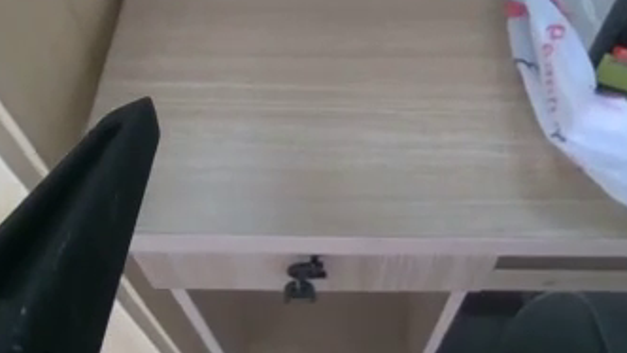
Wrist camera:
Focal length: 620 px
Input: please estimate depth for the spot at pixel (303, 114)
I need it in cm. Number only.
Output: 46.7
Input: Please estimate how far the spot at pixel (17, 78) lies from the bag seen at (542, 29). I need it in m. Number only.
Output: 0.353
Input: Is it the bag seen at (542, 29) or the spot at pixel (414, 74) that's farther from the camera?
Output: spot at pixel (414, 74)
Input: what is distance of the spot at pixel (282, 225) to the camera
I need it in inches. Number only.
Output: 16.6
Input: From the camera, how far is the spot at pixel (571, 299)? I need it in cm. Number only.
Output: 110.3
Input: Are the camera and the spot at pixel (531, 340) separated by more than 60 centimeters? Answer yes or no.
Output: yes
